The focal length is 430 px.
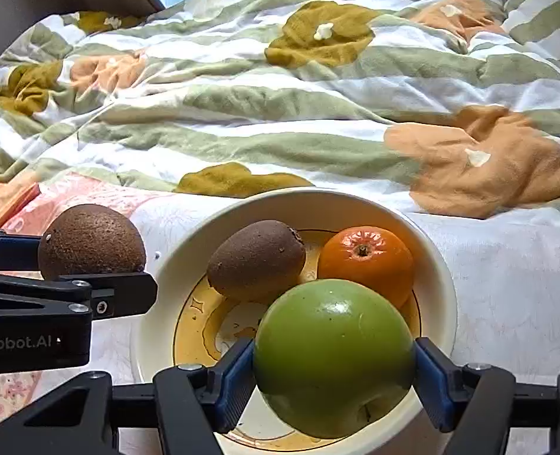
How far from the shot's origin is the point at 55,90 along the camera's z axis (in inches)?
39.63

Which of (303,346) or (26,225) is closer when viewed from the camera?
(303,346)

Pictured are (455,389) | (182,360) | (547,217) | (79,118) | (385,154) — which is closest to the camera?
(455,389)

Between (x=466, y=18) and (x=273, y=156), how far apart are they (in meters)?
0.596

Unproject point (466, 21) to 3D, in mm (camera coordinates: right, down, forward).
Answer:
(412, -477, 862)

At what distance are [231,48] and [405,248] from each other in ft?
2.792

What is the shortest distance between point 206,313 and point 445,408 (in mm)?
224

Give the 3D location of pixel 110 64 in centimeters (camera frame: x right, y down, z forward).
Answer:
(-44.9, -42.3, 103.4)

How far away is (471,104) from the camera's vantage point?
648 mm

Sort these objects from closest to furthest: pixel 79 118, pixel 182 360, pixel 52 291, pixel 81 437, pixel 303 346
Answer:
pixel 81 437 < pixel 303 346 < pixel 52 291 < pixel 182 360 < pixel 79 118

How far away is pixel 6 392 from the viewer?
291 millimetres

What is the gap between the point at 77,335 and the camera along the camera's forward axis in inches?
4.84

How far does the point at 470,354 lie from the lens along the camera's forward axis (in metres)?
0.236

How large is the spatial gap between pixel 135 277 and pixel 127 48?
3.780 ft

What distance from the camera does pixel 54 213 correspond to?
42.8 centimetres

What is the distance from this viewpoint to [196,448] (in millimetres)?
66

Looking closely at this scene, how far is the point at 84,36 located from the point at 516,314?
55.99 inches

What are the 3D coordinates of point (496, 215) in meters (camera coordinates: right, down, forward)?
(0.282, -0.018, 0.528)

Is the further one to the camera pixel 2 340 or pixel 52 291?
pixel 52 291

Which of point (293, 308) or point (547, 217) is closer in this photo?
point (293, 308)

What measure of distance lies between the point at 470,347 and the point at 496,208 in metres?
0.351

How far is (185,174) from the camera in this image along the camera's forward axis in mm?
729

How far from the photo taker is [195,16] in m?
1.184
